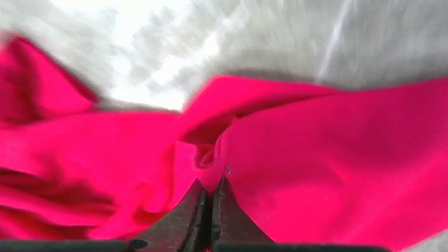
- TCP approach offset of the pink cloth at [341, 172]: 1.7 cm
